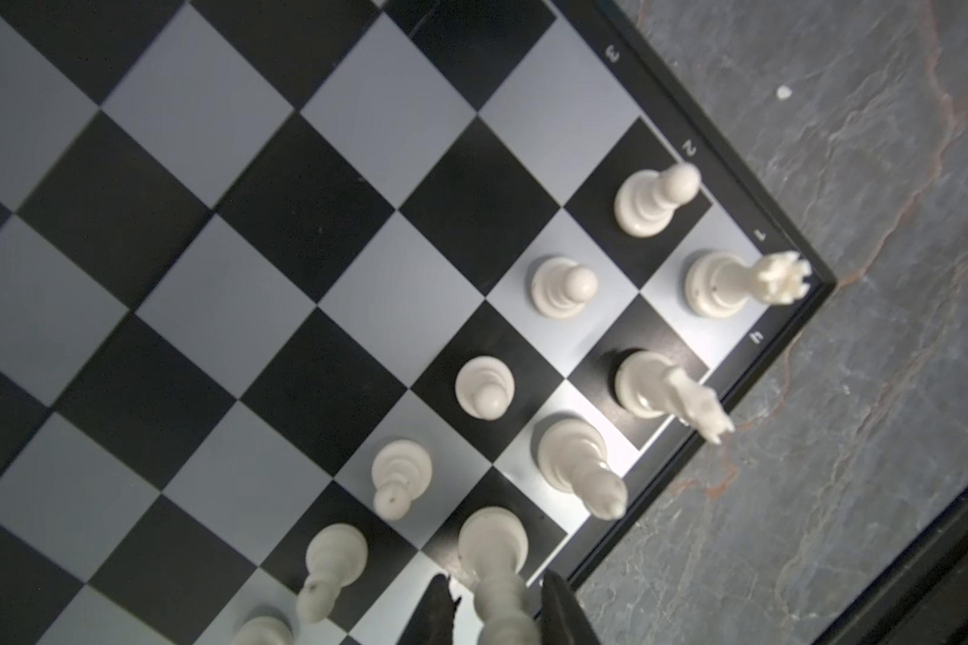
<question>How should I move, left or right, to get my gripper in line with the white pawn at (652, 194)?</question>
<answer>right</answer>
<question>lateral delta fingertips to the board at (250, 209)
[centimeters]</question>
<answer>left 6.2 cm</answer>
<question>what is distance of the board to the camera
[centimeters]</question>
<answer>10.1 cm</answer>
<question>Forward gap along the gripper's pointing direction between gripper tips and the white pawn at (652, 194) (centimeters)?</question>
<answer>4.4 cm</answer>
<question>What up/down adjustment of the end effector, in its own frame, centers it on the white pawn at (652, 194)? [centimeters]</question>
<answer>up 7.8 cm</answer>
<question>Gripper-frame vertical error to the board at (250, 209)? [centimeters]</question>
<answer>up 7.5 cm</answer>
